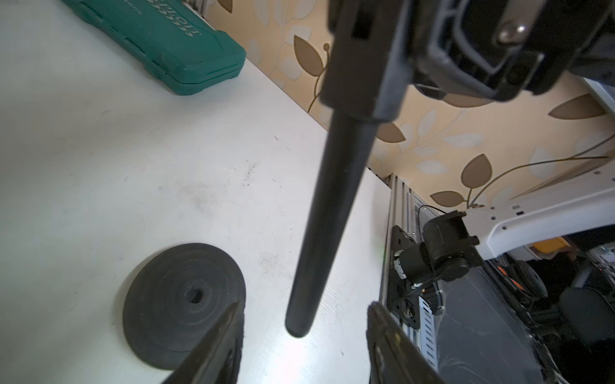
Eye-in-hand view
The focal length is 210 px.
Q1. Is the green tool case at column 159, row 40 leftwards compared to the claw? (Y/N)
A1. Y

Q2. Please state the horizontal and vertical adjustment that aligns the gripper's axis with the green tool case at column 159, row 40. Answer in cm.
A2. You'd move 22.8 cm left and 13.5 cm up.

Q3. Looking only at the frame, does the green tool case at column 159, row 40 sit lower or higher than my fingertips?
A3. In the frame, the green tool case at column 159, row 40 appears higher than the fingertips.

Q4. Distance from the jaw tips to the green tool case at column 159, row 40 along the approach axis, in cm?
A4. Around 33.3 cm forward.

